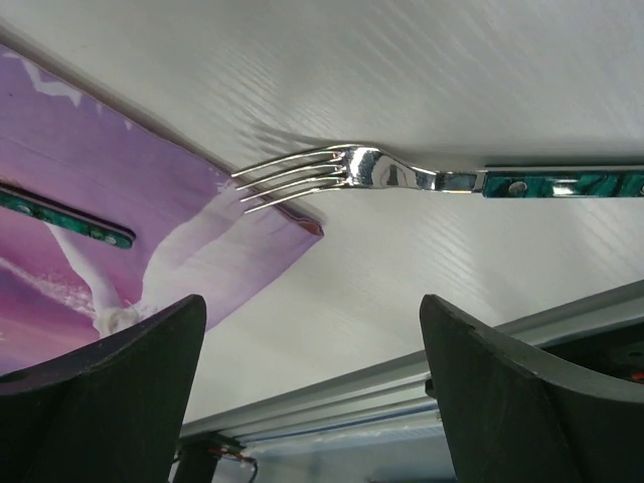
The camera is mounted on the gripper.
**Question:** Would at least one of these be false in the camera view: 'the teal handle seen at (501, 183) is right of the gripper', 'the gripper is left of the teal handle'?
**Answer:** no

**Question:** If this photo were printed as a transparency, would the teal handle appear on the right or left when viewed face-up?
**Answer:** right

